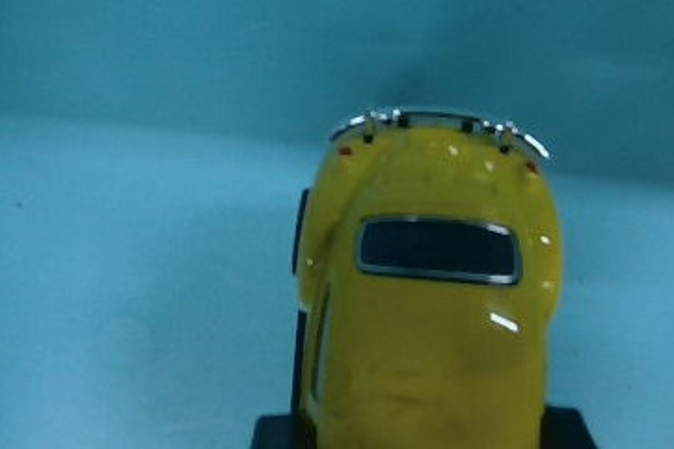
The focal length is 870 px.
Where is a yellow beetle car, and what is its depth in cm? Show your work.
Pixel: (429, 244)
Edge pixels: (301, 352), (546, 359)
Size in the image = √((546 − 301)² + (359 − 352)²) = 245 px
Actual size ≈ 4.1 cm
Depth = focal length × actual size / size in the image = 870 × 4.1 / 245 = 14.6 cm
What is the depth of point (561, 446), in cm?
14.1
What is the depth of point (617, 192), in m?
0.194
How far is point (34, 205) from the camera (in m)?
0.200
